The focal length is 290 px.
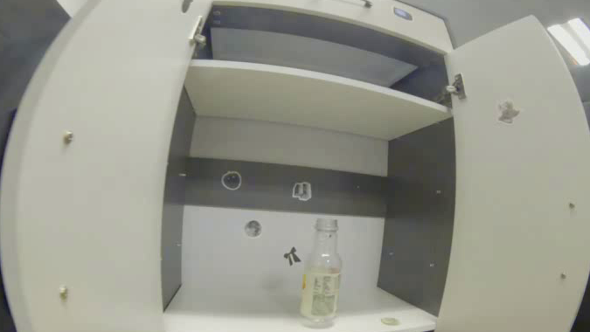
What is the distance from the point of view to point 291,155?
688mm

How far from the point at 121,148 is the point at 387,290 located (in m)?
0.68

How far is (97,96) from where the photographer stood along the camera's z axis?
0.494 feet

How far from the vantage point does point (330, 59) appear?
0.65 m

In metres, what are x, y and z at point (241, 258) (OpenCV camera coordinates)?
(-0.128, 0.244, 0.617)

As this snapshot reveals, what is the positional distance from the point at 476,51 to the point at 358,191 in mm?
481

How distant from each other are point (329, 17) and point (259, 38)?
0.572ft

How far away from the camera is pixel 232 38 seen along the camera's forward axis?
56.9cm

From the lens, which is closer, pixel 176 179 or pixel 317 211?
pixel 176 179

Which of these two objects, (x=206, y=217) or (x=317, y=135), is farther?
(x=317, y=135)

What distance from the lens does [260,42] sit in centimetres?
58.3

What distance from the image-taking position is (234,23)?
1.643 ft

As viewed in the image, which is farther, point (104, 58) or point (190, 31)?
point (190, 31)

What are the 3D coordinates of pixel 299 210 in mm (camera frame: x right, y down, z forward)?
(11, 123, 664)

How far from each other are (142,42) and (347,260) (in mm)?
670

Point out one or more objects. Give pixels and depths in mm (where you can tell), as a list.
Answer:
- clear glass bottle (322, 274)
- tall white cabinet (305, 98): 534 mm

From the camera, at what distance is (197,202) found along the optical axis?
2.048 ft

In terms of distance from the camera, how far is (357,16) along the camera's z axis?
0.47 meters
